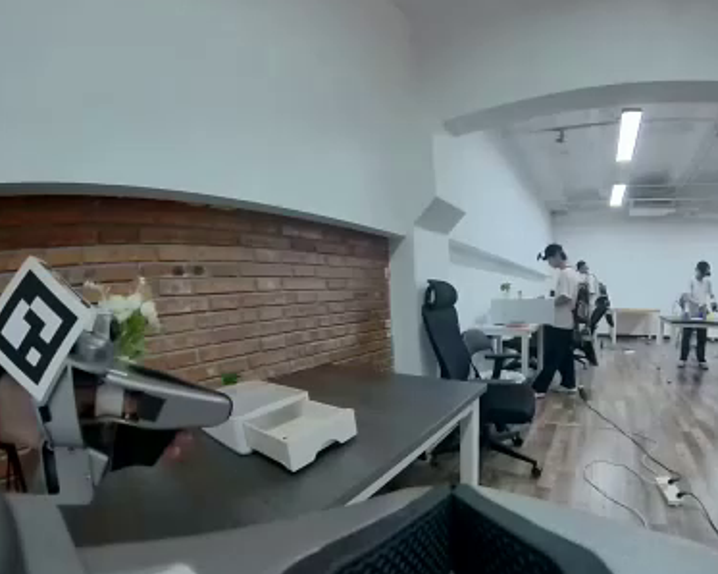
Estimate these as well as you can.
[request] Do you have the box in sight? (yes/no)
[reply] yes
